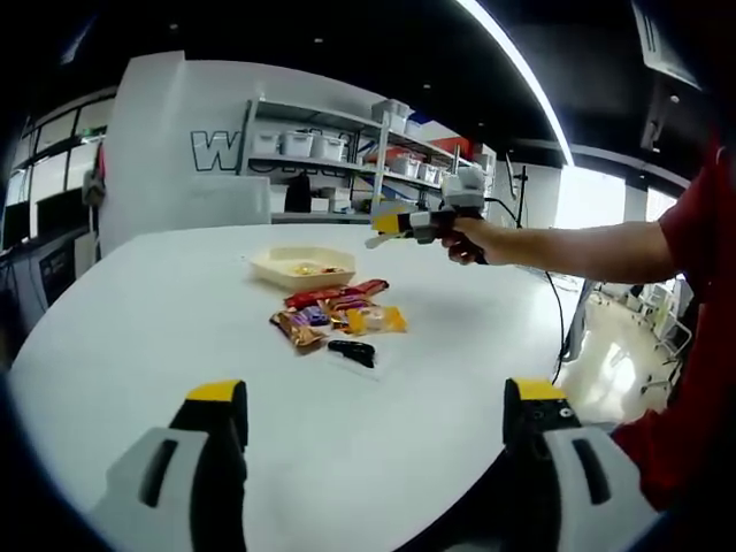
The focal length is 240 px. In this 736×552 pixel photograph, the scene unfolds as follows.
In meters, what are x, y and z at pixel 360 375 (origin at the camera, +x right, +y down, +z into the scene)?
(-0.011, 0.094, 0.219)

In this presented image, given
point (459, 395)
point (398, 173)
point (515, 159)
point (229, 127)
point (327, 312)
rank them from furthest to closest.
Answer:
point (515, 159)
point (398, 173)
point (229, 127)
point (327, 312)
point (459, 395)

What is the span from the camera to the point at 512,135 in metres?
3.700

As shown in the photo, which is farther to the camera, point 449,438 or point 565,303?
point 565,303

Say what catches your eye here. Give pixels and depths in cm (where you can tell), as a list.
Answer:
- white table (138, 345)
- small dark packet (353, 351): 24.1 cm
- snack packets (340, 313): 31.4 cm
- cream tray (305, 263)

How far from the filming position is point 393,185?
127.11 inches

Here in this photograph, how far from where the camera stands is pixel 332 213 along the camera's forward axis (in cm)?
250.8

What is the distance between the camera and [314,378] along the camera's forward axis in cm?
20.5

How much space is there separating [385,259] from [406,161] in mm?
2632

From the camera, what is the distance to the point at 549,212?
14.112 feet

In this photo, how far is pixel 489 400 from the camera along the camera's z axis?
0.190 metres

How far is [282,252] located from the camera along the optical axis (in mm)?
511

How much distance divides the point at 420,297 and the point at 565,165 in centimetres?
602.3

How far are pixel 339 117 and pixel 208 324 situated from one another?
8.563 ft

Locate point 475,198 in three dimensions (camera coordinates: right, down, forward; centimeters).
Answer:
(16.0, -12.1, 33.8)

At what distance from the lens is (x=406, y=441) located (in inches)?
5.86

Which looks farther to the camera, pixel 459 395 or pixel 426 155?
pixel 426 155

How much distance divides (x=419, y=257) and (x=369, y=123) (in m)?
2.302
